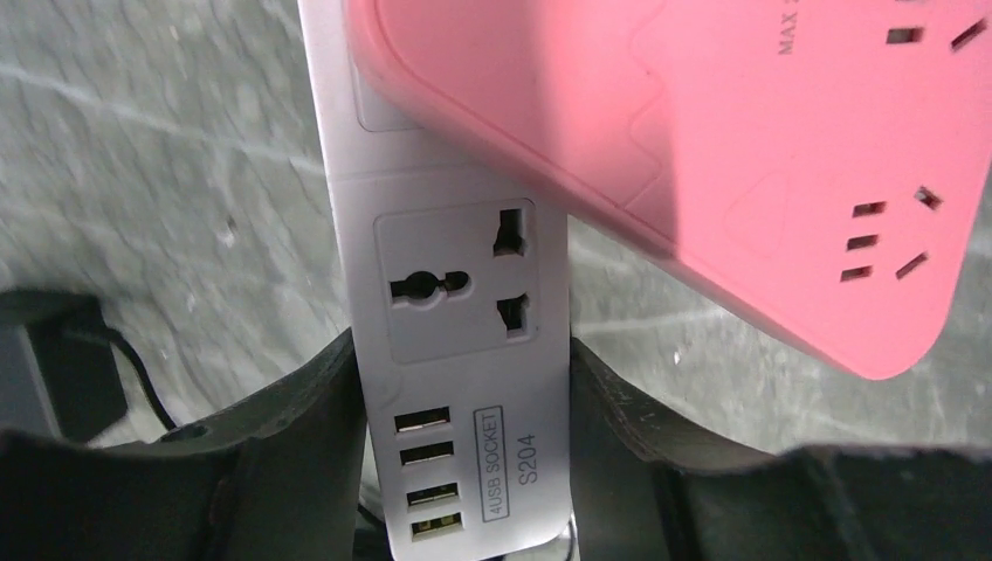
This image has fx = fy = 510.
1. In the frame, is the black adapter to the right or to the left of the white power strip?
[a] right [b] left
b
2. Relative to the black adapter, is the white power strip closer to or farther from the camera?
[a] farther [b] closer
b
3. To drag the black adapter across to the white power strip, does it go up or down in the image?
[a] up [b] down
a
